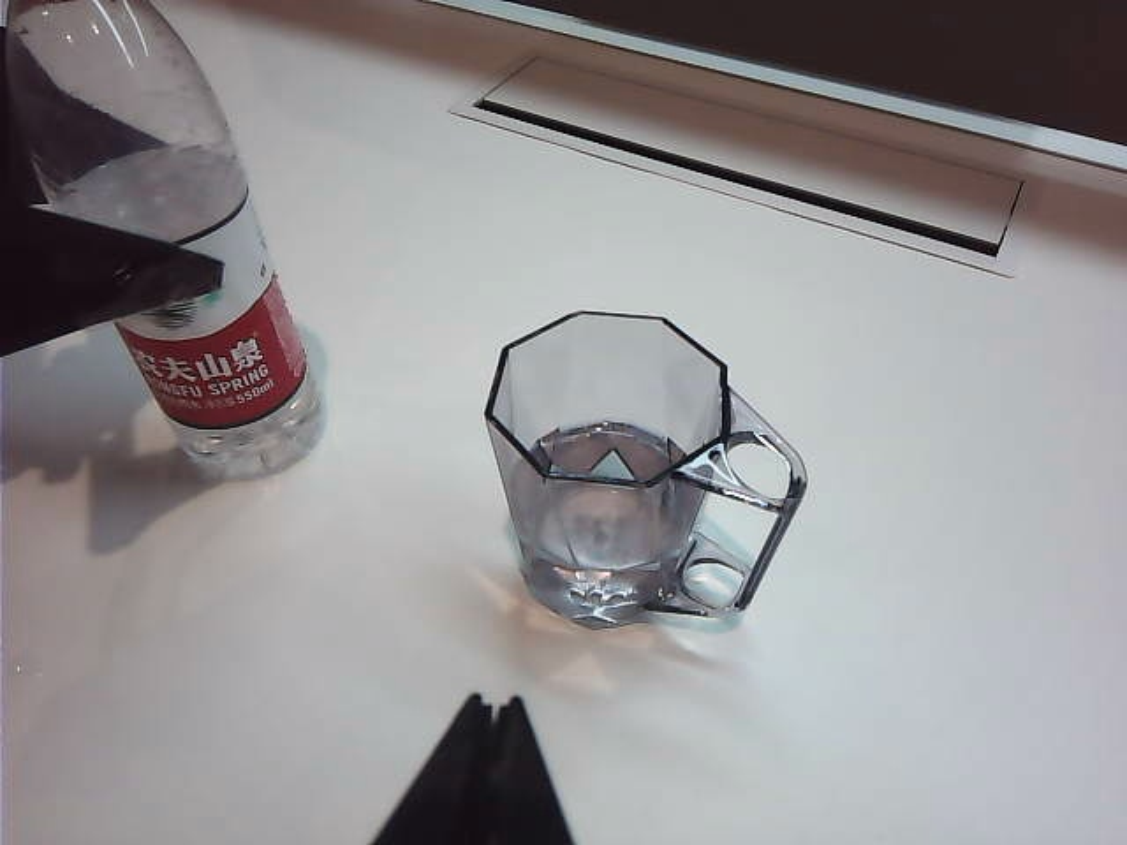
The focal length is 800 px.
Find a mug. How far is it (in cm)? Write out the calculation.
Position in the image: (617, 418)
Endpoints: (614, 314), (685, 614)
Size in the image = sqrt((685 - 614)^2 + (614 - 314)^2) = 308 px
Real size: about 12.0 cm
Depth = focal length * real size / size in the image = 800 * 12.0 / 308 = 31.2 cm
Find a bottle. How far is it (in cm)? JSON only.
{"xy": [124, 124], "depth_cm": 24.4}
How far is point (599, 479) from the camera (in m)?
0.239
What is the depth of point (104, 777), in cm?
27.4
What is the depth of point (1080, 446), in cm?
37.6
